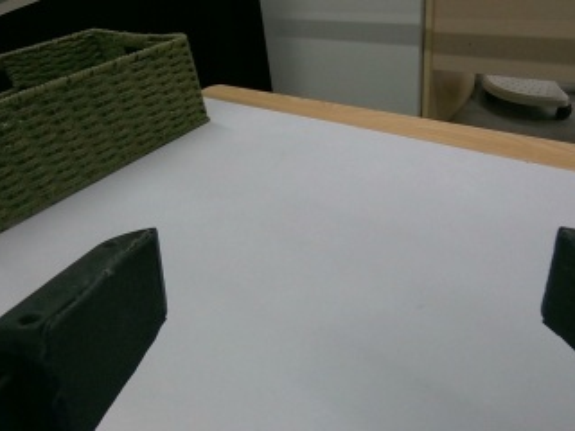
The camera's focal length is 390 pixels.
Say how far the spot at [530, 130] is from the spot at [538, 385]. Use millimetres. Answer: About 1686 mm
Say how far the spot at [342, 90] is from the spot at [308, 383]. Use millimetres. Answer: About 1618 mm
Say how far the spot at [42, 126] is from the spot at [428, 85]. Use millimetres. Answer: About 1378 mm
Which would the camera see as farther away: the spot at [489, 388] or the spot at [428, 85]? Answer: The spot at [428, 85]
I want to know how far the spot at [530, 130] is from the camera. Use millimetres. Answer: About 1567 mm
